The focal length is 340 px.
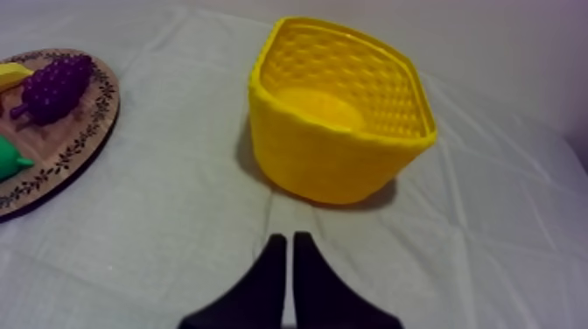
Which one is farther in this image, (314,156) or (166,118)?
(166,118)

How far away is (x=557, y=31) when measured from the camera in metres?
0.538

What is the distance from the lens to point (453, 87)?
632 millimetres

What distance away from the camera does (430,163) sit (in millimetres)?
441

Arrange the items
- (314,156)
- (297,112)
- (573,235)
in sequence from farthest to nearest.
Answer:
(573,235)
(314,156)
(297,112)

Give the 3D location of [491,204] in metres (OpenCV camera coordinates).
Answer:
(0.260, 0.054, 0.420)

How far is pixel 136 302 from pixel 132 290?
0.40 inches

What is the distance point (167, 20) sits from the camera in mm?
521

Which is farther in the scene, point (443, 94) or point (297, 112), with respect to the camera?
point (443, 94)

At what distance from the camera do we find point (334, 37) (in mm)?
421

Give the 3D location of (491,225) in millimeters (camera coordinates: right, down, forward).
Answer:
(245, 78, 393)

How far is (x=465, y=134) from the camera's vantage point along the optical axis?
1.709 feet

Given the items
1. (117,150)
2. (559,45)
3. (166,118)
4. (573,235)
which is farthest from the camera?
(559,45)

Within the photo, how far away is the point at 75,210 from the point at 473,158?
0.525m

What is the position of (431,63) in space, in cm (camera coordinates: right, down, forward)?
(25.9, -20.8, 63.5)

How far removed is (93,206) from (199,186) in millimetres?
107

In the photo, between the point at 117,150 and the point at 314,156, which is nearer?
the point at 314,156

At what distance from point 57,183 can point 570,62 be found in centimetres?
93.3

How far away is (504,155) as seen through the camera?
1.703 feet

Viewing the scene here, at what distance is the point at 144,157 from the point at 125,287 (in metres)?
0.141

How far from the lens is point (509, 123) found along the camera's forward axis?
61.0cm

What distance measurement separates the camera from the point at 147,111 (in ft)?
1.202

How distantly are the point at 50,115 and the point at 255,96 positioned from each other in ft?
0.811
